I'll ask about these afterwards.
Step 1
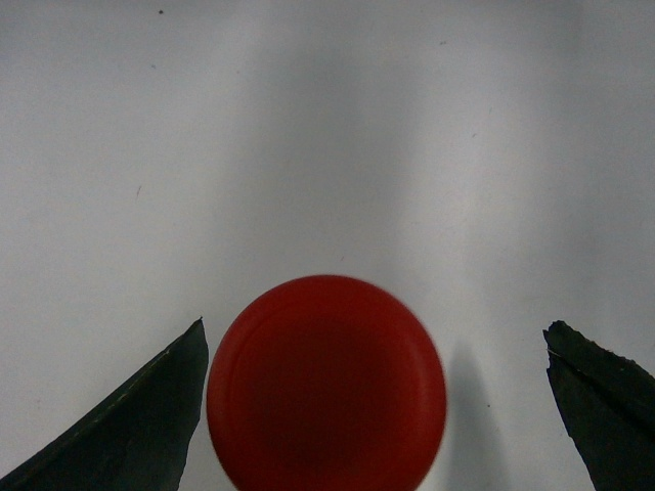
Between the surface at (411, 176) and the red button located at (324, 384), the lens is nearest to the red button located at (324, 384).
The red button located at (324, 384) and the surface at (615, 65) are 182 millimeters apart.
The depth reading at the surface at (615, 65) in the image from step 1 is 168 millimeters.
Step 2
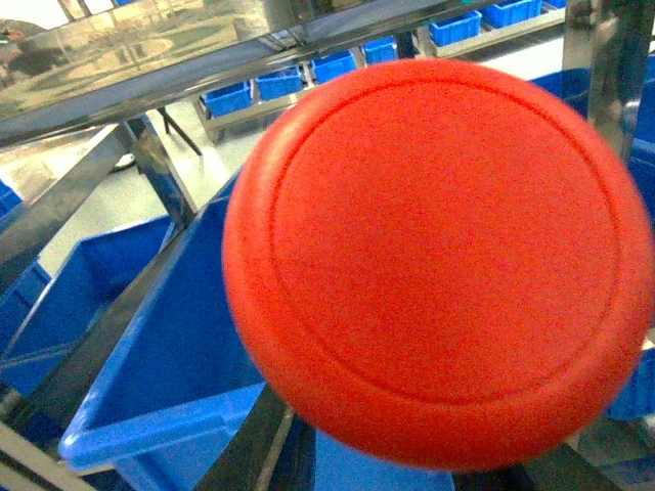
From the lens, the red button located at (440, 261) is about 66 millimeters away.
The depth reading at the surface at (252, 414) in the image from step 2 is 74 millimeters.
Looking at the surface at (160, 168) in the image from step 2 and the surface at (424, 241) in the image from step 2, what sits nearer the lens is the surface at (424, 241) in the image from step 2.
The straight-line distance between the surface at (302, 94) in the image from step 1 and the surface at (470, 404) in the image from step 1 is 133 millimeters.
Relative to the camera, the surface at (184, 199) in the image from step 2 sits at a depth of 1114 millimeters.
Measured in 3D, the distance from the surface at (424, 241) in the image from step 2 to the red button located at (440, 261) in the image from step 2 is 4 millimeters.
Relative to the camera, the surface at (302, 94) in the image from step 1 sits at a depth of 171 millimeters.
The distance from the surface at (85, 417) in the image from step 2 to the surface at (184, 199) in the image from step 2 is 889 millimeters.
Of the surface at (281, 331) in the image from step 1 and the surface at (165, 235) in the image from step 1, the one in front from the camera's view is the surface at (281, 331) in the image from step 1.
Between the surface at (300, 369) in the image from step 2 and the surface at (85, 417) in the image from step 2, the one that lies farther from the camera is the surface at (85, 417) in the image from step 2.
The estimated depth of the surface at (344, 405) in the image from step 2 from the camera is 61 millimeters.
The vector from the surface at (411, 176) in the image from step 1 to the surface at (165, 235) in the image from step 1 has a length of 93 millimeters.
